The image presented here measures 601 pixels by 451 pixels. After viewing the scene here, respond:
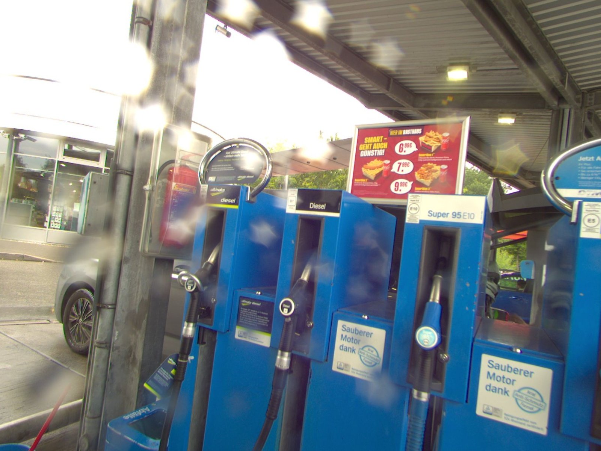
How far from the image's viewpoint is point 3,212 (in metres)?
12.5

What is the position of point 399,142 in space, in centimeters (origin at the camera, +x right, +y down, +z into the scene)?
(38, -31, 146)

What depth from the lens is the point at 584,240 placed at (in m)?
1.28

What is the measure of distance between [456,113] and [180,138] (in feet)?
4.46

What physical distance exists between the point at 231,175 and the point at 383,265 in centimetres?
74

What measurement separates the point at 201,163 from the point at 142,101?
2.27 feet

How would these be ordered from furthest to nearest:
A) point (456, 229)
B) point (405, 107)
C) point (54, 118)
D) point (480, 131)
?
point (54, 118), point (405, 107), point (480, 131), point (456, 229)

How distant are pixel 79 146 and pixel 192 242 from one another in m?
13.8

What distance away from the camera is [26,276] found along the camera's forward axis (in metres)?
7.45

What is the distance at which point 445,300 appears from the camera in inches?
88.7

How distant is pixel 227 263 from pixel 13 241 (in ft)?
43.9

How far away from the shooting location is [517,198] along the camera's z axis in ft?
6.69

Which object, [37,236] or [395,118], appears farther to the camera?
[37,236]

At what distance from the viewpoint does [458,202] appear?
3.96 ft

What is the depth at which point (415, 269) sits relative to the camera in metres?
2.07

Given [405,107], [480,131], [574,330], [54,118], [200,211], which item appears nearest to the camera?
[480,131]

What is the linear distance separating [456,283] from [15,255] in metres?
10.8

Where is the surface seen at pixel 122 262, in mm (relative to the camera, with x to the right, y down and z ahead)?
(-1759, 354, 3596)

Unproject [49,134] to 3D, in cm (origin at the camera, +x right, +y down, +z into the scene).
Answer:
(-878, -305, 1279)

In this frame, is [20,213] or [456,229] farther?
[20,213]

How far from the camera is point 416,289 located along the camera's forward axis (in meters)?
2.34

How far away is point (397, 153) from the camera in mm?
1325

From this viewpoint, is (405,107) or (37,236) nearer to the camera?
(405,107)
